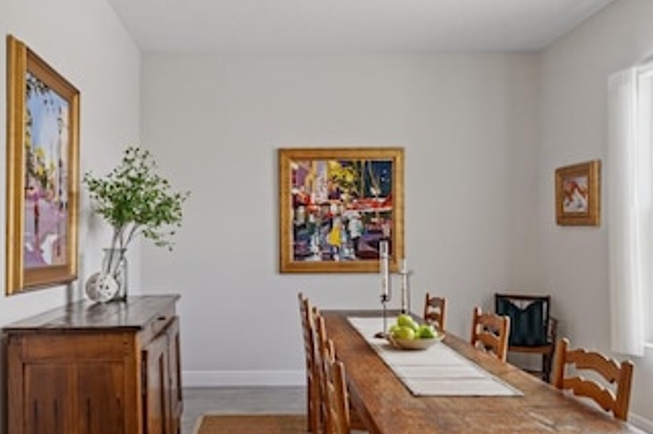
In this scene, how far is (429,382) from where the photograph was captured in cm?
240

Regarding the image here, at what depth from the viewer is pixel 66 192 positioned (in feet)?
11.7

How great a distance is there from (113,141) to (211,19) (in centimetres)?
116

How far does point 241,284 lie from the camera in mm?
5937

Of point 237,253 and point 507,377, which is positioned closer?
point 507,377

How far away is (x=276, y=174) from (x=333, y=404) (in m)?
4.13

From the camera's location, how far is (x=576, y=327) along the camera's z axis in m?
5.45

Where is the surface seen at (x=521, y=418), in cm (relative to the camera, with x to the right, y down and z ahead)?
(53, 56, 196)

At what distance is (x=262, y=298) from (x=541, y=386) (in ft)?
12.4

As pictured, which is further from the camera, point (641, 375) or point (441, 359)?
point (641, 375)

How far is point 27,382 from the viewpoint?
266cm

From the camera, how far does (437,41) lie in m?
5.83

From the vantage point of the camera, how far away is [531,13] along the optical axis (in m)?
5.17

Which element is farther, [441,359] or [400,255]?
[400,255]

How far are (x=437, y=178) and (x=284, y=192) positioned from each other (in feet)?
4.38

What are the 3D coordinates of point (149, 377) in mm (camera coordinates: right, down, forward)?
(-786, 715, 3012)

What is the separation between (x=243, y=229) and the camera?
19.5ft

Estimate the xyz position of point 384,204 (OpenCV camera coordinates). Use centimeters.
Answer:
(49, -10, 608)

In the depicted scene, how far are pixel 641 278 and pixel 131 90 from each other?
12.9 feet

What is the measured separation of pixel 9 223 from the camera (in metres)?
2.77

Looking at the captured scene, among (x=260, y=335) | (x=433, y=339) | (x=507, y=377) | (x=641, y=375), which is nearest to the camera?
(x=507, y=377)

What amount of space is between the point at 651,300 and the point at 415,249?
2.02 m

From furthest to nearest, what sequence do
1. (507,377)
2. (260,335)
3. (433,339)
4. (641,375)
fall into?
(260,335) → (641,375) → (433,339) → (507,377)
